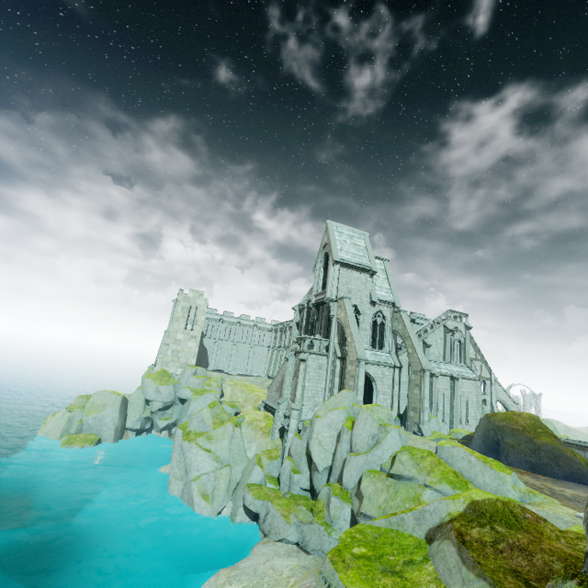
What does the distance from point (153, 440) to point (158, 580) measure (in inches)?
940

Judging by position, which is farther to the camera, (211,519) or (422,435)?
(422,435)

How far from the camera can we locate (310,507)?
19.1 metres

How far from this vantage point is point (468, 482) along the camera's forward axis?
14.1 meters

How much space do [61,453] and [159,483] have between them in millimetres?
13173

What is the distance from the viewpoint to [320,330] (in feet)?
108

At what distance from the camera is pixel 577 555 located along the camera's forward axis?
15.1 feet

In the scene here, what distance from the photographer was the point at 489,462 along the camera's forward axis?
14.1 m

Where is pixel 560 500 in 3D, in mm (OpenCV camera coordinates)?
(12482, 9646, 13750)

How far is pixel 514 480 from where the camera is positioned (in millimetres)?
13484

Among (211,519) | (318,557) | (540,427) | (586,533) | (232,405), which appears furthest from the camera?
(232,405)

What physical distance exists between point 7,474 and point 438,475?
40.5 m

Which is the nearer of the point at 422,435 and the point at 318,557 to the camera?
the point at 318,557

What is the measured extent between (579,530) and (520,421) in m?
19.5

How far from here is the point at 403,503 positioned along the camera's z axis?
14258mm

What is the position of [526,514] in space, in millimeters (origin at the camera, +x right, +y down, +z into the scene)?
(4369, 4145, 5516)

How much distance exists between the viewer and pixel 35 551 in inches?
806

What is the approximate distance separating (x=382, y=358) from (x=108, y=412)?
109 ft

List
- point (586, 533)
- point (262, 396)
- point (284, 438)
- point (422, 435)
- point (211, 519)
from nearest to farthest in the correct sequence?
point (586, 533), point (211, 519), point (422, 435), point (284, 438), point (262, 396)

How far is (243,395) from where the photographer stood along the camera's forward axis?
42.8 meters

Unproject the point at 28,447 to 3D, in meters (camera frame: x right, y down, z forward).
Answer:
(-30.73, 17.78, 33.97)

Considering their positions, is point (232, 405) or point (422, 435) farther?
point (232, 405)

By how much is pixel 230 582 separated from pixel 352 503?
288 inches
